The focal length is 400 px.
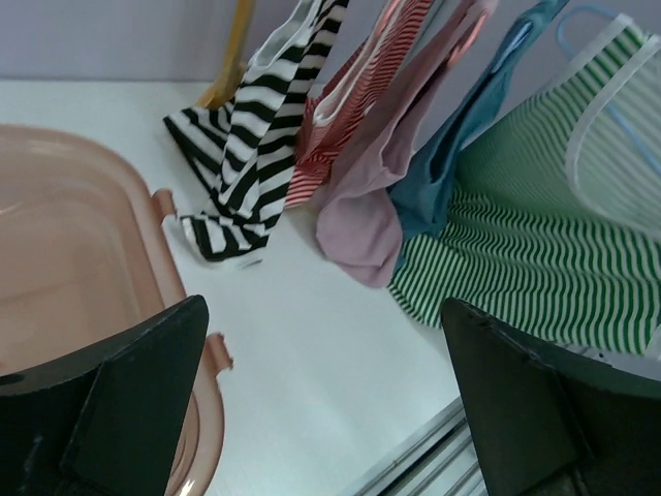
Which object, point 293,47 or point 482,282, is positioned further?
point 482,282

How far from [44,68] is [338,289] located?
0.549 m

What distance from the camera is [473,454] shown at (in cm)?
56.2

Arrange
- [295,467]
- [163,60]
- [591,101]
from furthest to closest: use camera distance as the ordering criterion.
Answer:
[163,60]
[295,467]
[591,101]

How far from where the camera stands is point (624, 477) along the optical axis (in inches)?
2.43

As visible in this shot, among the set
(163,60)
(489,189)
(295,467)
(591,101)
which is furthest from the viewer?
(163,60)

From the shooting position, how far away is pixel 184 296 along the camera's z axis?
0.396m

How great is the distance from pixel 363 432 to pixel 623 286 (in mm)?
351

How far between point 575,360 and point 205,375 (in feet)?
1.119

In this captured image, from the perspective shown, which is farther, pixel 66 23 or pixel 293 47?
pixel 66 23

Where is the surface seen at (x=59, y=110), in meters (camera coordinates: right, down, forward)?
(-0.400, -0.208, 0.584)

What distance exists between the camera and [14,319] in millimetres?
416

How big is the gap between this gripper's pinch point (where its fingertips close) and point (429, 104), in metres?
0.371

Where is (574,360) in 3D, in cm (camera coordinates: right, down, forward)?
(5.2, 2.3, 8.6)

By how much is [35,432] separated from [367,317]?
0.569m

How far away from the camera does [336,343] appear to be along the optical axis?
568 millimetres

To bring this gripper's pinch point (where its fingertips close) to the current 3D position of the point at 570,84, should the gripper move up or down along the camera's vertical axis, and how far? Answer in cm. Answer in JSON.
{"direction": "up", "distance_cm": 18.5}

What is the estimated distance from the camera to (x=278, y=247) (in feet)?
2.025

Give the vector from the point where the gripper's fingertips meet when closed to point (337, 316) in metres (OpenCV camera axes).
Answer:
(0.010, 0.076, 0.445)

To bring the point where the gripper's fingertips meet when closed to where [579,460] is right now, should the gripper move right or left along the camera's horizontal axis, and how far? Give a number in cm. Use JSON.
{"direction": "right", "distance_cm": 4.5}

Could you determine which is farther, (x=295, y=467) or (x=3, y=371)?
(x=295, y=467)

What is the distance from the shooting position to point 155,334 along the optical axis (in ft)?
0.337

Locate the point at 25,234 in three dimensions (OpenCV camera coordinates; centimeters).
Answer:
(-35.2, -2.0, 45.7)

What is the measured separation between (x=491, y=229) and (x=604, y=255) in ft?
0.496

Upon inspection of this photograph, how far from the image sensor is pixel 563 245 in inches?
19.42

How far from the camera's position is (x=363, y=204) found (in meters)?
0.651

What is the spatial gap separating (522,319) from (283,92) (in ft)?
1.375
